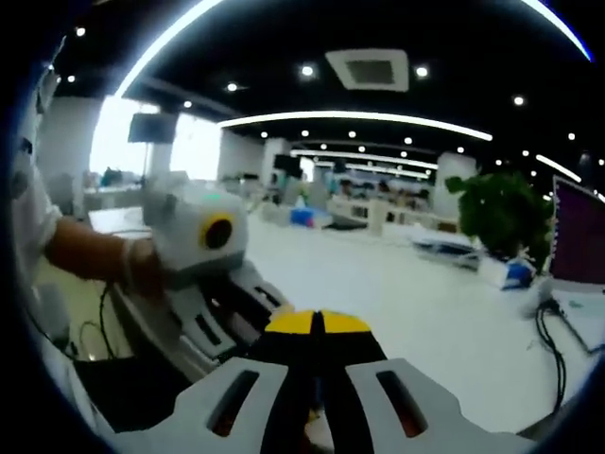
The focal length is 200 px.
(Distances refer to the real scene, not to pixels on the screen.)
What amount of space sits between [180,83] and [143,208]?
176.52 inches

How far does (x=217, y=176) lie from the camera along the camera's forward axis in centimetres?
489.5

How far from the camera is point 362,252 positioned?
48.8 centimetres

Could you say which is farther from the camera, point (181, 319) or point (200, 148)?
point (200, 148)

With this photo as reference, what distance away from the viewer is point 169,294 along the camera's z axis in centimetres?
10.8

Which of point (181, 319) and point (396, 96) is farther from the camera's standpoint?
point (396, 96)

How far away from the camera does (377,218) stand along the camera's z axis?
2.297 feet

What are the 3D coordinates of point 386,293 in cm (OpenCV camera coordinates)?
(10.9, 11.1, 27.6)

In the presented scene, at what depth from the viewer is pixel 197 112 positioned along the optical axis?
3.873 metres

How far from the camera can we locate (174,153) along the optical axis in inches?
142.06

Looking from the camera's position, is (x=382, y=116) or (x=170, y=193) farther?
(x=382, y=116)

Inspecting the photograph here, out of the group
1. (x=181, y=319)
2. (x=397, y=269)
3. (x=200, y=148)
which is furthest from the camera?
(x=200, y=148)

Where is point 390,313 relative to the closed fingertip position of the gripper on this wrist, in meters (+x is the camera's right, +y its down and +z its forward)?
(0.086, 0.063, 0.095)

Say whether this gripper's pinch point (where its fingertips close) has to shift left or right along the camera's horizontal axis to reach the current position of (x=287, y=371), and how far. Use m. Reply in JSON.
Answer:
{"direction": "left", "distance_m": 0.020}

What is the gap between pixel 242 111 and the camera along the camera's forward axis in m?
4.379

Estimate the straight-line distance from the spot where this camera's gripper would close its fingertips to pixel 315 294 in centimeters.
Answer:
14.2

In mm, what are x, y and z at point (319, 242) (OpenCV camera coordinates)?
(16, 59, 533)

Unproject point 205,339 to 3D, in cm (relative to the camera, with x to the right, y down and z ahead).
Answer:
(-6.8, 7.4, 9.6)

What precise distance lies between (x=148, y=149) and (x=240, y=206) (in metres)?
4.698

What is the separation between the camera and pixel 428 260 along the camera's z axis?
18.23 inches

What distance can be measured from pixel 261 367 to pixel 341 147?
235.67 inches

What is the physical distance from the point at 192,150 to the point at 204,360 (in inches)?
206.32

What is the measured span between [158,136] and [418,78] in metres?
3.560

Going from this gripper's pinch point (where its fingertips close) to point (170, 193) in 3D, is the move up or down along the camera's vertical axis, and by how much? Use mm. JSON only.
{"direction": "up", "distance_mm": 73}

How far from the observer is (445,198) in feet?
14.117

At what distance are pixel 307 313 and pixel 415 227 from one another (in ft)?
3.119

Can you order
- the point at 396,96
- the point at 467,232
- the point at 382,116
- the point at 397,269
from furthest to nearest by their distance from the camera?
the point at 382,116, the point at 396,96, the point at 467,232, the point at 397,269
